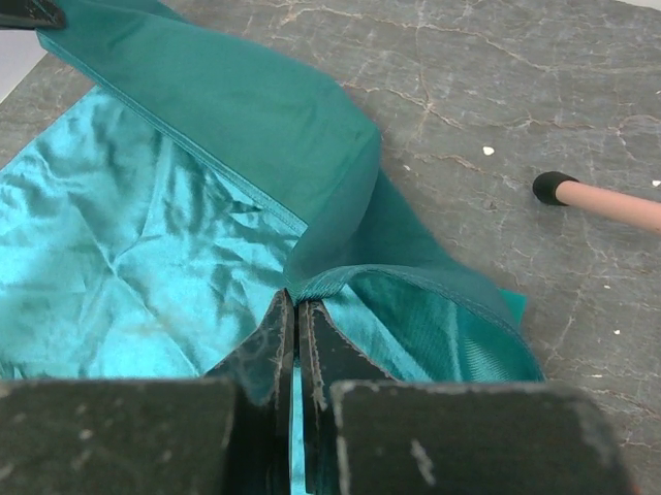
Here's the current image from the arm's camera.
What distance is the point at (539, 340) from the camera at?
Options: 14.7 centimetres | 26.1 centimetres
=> 26.1 centimetres
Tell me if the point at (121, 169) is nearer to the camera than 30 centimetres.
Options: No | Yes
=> No
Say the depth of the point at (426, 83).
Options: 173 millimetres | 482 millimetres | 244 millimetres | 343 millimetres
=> 343 millimetres
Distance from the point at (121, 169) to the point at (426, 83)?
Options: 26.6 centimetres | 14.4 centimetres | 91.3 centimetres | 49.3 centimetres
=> 26.6 centimetres
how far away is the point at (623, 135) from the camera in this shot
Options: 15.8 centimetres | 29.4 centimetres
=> 29.4 centimetres
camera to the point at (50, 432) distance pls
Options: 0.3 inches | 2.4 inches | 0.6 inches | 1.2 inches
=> 1.2 inches
